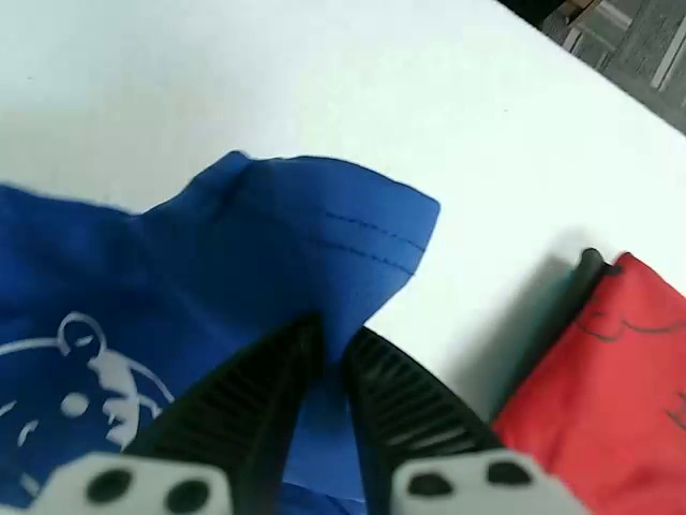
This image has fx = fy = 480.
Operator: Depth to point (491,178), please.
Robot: 31.3 centimetres
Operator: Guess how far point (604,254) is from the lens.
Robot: 31.9 centimetres
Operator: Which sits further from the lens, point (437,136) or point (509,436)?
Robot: point (437,136)
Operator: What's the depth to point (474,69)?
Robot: 32.1 centimetres
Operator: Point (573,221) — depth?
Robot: 31.8 centimetres
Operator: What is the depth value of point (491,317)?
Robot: 30.2 centimetres
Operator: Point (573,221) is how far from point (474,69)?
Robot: 12.0 centimetres
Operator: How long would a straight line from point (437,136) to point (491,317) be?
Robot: 11.9 centimetres
